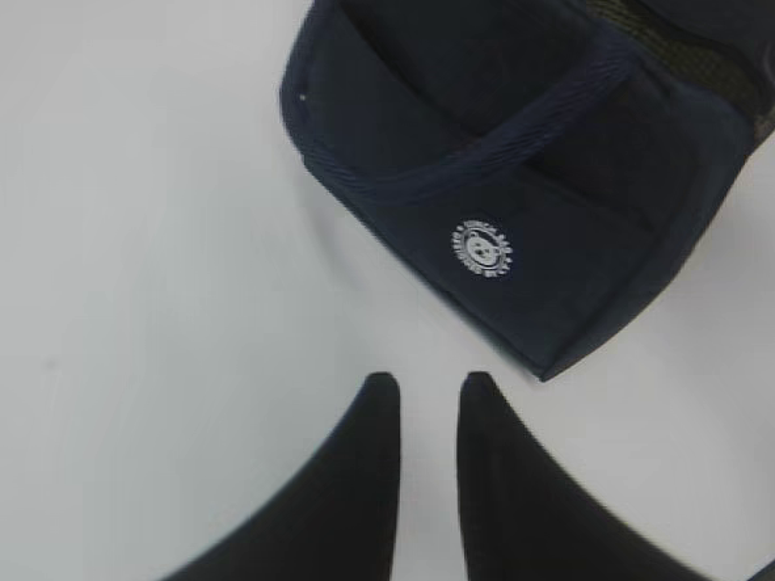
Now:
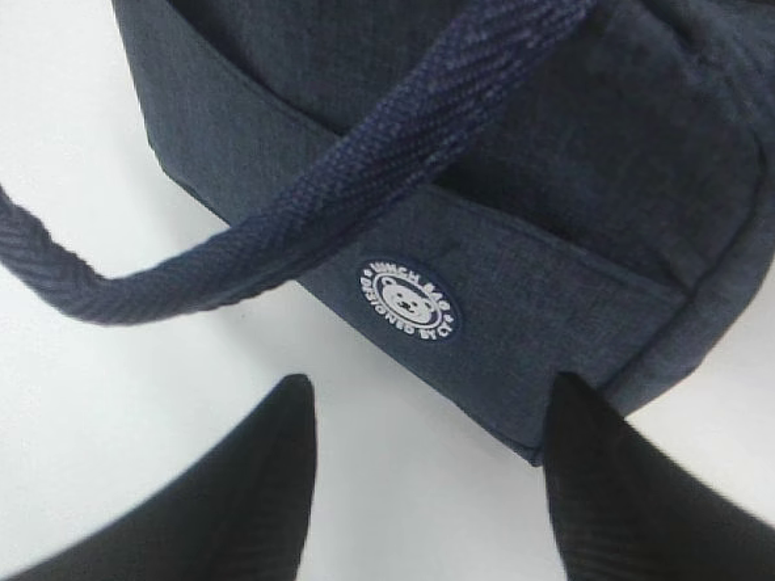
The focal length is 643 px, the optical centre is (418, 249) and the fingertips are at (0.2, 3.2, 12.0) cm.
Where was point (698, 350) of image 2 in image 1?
[661, 276]
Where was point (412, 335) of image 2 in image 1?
[479, 275]
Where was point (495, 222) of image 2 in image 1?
[552, 190]
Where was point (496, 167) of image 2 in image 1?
[561, 154]
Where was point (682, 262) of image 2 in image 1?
[655, 216]
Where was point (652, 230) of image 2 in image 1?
[640, 196]
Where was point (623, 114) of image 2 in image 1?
[633, 128]
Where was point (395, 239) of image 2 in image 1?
[486, 203]
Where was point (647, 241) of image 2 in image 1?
[636, 203]
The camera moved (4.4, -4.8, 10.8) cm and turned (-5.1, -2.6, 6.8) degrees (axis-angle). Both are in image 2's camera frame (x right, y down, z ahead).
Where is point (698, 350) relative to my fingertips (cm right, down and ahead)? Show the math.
In image 1: (661, 276)
Lens distortion: small
With the camera's turn undone = (661, 276) rotated by (5.1, 2.6, -6.8) degrees = (694, 187)
Shift in y = 187 - 350 = -163 px
Pixels from centre = 187 - 249 = -62 px
Depth = (focal length × move down - pixels from centre × move ahead) / shift = (643 × (-4.8) - (-62) × 10.8) / (-163) = (-3086.4 - (-669.6)) / (-163) = -2416.8 / (-163) = 14.8 cm
Right of the camera = (x - centre x) × depth / focal length = (698 - 418) × 14.8 / 643 = 6.4 cm
Down from the camera = (y - centre y) × depth / focal length = (350 - 249) × 14.8 / 643 = 2.3 cm
From the fingertips = (right, down, depth) - fingertips = (6.4, 2.3, 14.8) - (0.2, 3.2, 12.0) = (6.2, -0.9, 2.8) cm
Between the fingers? no
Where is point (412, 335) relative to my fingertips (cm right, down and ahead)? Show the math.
In image 1: (479, 275)
Lens distortion: small
With the camera's turn undone = (479, 275) rotated by (5.1, 2.6, -6.8) degrees = (508, 209)
Shift in y = 209 - 335 = -126 px
Pixels from centre = 209 - 249 = -40 px
Depth = (focal length × move down - pixels from centre × move ahead) / shift = (643 × (-4.8) - (-40) × 10.8) / (-126) = (-3086.4 - (-432)) / (-126) = -2654.4 / (-126) = 21.1 cm
Right of the camera = (x - centre x) × depth / focal length = (412 - 418) × 21.1 / 643 = -0.2 cm
Down from the camera = (y - centre y) × depth / focal length = (335 - 249) × 21.1 / 643 = 2.8 cm
From the fingertips = (right, down, depth) - fingertips = (-0.2, 2.8, 21.1) - (0.2, 3.2, 12.0) = (-0.4, -0.4, 9.1) cm
Between the fingers? no
